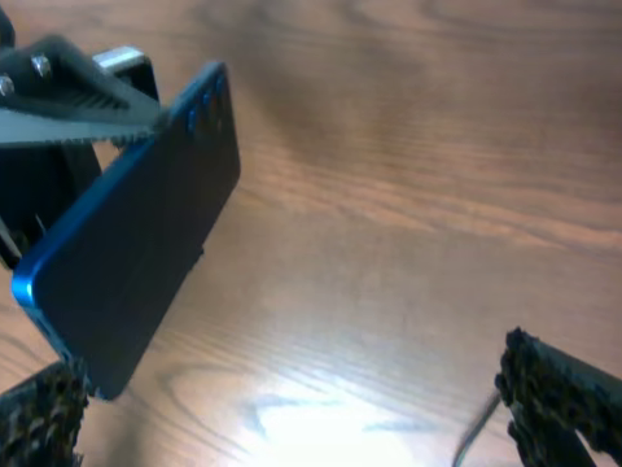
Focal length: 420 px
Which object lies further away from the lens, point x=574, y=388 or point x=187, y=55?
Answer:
point x=187, y=55
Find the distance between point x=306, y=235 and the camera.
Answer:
~17.9 inches
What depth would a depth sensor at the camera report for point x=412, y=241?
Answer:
~16.7 inches
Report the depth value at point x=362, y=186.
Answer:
~17.6 inches
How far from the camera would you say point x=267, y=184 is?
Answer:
~18.7 inches
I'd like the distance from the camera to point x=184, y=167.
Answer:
~7.2 inches
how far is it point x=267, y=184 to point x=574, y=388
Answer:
~16.5 inches
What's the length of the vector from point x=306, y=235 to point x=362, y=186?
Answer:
~3.1 inches
